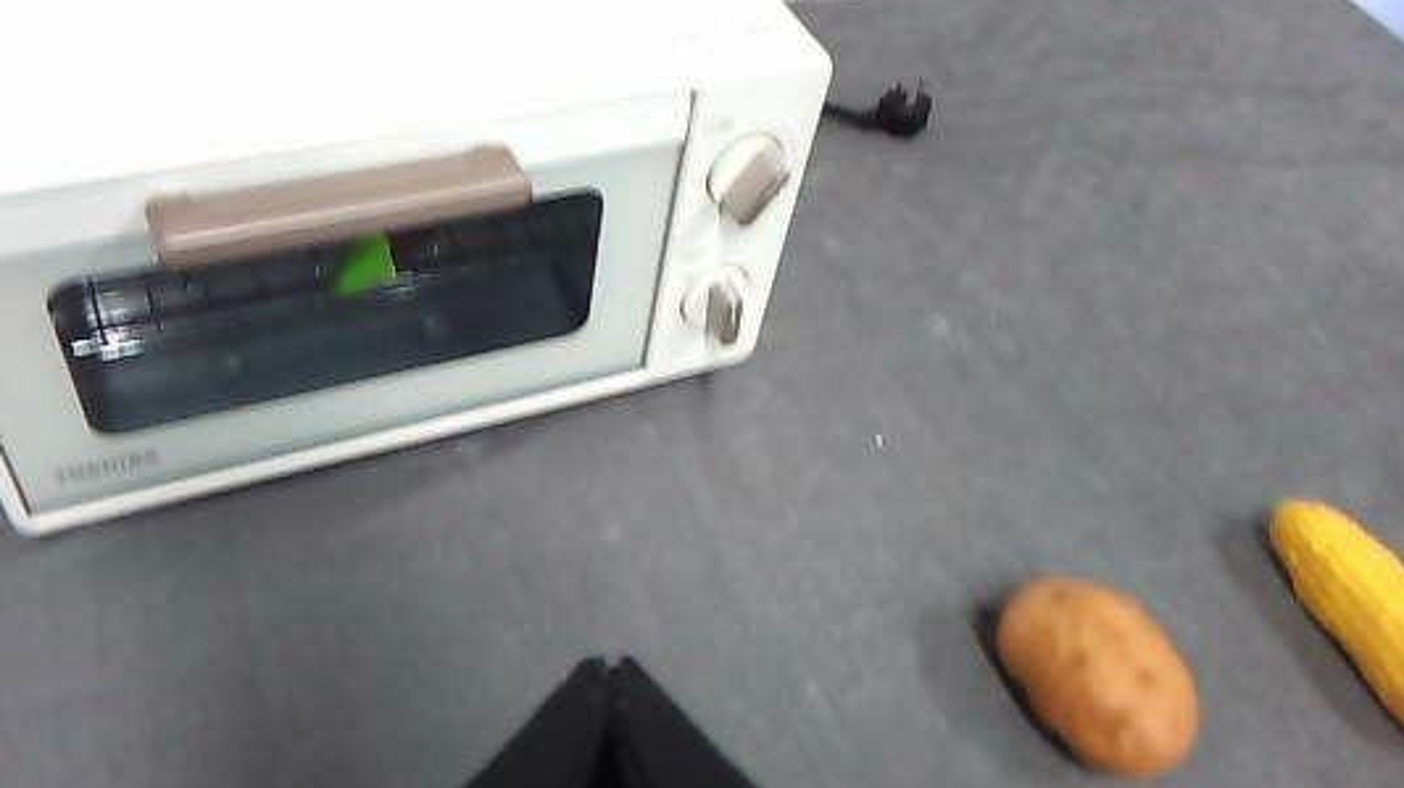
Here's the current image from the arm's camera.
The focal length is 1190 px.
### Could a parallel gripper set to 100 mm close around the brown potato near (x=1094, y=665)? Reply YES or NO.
YES

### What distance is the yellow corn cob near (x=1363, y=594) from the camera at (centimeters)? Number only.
57

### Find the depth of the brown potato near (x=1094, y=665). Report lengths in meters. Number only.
0.50

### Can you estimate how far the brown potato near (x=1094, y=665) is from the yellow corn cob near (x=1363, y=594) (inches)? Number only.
6

